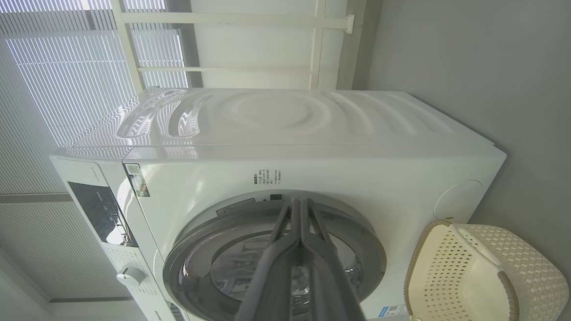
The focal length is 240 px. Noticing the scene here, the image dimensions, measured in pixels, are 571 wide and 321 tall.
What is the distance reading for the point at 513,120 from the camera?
1.492 ft

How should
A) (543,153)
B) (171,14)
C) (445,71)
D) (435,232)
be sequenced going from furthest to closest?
(171,14), (445,71), (435,232), (543,153)

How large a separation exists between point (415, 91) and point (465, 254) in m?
0.520

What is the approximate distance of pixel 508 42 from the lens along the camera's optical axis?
0.469 m

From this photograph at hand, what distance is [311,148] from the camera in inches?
17.49

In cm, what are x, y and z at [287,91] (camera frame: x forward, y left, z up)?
(83.0, -0.3, 22.8)

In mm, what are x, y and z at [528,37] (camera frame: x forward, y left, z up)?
(430, -448, 229)

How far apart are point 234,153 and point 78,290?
261.5 centimetres

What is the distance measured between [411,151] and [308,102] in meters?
0.363

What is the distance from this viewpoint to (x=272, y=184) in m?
0.429

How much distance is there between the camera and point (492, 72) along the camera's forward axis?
50.8 cm

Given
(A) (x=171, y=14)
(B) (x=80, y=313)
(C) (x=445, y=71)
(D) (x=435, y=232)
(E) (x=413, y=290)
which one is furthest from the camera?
(B) (x=80, y=313)

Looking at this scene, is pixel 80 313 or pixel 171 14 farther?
pixel 80 313

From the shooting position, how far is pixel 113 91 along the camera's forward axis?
1.353 metres

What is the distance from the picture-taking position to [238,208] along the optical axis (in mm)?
415

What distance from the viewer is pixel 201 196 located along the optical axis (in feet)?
1.409

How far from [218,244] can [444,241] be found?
18.98 inches

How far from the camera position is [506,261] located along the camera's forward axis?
13.31 inches

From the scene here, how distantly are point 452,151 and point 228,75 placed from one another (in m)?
1.148

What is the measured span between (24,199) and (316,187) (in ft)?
7.160

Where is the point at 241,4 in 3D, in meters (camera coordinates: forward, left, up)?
(1.179, 0.206, 0.720)

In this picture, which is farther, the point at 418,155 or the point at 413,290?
the point at 413,290

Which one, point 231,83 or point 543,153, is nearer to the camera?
point 543,153
